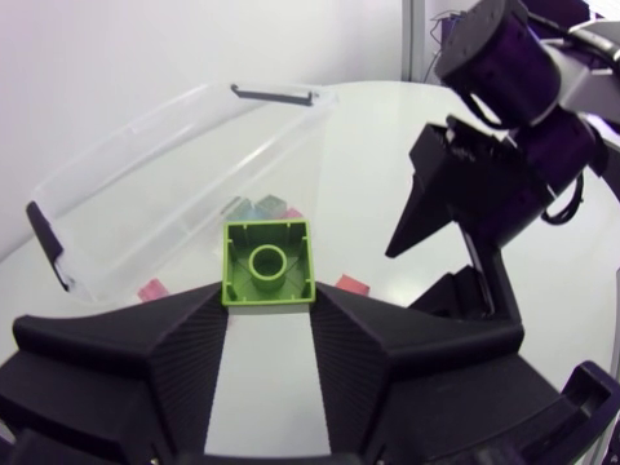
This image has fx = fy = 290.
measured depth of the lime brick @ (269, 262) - 10.6 centimetres
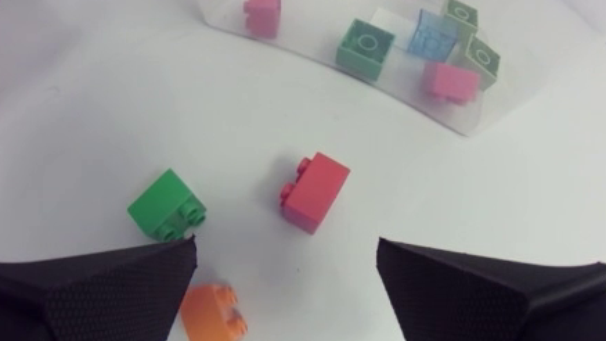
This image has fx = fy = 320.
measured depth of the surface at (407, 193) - 18.3 centimetres
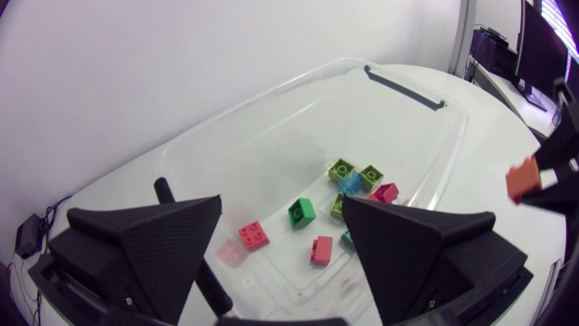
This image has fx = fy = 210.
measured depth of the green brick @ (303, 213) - 26.5 centimetres
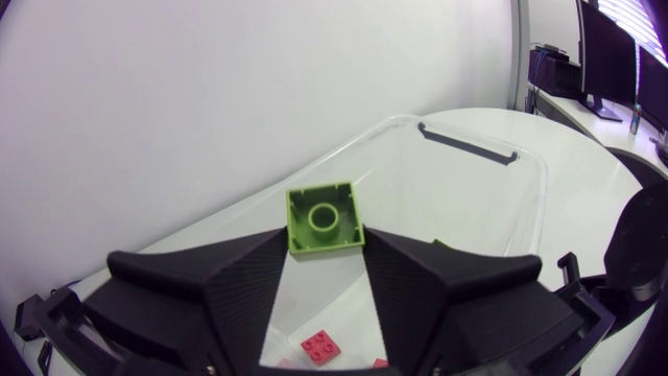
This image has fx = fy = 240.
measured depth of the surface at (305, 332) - 23.5 centimetres
